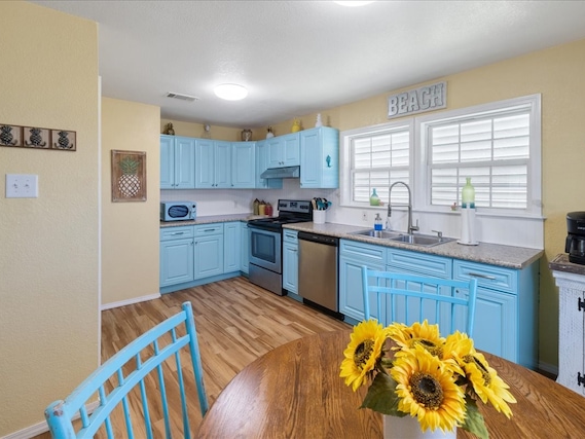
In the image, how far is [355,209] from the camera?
3.78 m

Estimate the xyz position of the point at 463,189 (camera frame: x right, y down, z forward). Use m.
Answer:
(1.44, -0.25, 2.69)

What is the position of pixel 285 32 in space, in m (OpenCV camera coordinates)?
(-0.05, -1.24, 2.07)

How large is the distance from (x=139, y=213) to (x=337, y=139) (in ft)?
8.33

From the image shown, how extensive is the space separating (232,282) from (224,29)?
327 cm

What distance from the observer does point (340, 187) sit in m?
3.92

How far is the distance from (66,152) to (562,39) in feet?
10.9

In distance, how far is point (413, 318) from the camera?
248 cm

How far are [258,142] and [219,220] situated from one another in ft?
4.43

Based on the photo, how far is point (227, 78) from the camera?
288 cm

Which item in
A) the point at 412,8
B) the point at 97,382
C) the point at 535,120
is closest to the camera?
the point at 97,382

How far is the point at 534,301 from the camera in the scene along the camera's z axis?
7.61 feet

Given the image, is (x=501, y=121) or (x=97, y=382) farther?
(x=501, y=121)

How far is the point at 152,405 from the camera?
6.43 ft

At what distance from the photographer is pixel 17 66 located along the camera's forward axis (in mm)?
1640

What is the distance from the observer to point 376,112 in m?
3.42

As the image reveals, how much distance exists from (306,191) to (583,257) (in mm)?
3054

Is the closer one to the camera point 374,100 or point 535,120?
point 535,120

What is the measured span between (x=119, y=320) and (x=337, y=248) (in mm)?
2364

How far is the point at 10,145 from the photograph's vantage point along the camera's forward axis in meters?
1.62

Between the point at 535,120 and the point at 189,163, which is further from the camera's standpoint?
the point at 189,163

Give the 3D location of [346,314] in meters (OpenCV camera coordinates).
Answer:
(0.54, 0.94, 3.13)

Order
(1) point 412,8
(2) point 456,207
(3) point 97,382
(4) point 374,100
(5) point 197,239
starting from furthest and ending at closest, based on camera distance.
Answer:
(5) point 197,239, (4) point 374,100, (2) point 456,207, (1) point 412,8, (3) point 97,382
